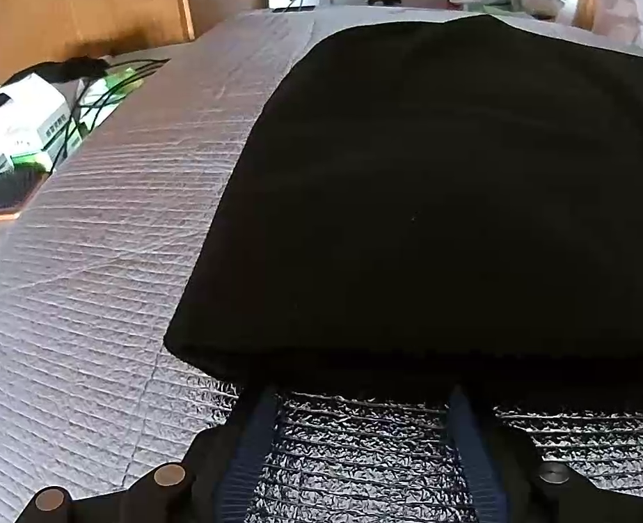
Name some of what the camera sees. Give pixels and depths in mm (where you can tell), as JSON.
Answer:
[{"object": "silver quilted table cover", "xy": [57, 331], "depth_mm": 156}, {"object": "black garment", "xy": [474, 213]}]

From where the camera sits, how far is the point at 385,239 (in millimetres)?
117

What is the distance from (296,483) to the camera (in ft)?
0.374

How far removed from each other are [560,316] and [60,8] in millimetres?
1134

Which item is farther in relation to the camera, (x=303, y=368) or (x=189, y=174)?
(x=189, y=174)

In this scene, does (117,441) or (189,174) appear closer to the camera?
(117,441)

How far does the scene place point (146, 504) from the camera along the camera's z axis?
6.6cm

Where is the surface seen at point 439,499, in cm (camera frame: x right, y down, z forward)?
(3.2, 6.8, 10.6)

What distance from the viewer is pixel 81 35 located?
80.9cm

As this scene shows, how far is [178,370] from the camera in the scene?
0.458ft

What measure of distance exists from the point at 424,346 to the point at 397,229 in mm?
36

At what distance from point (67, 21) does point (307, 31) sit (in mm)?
812

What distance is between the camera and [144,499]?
0.221 feet

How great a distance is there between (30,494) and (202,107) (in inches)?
9.63

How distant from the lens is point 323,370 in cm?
11.1

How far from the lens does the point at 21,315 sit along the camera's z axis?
164 millimetres

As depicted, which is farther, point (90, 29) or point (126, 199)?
point (90, 29)

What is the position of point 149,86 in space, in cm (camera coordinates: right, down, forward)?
(-14.4, -14.4, 31.7)
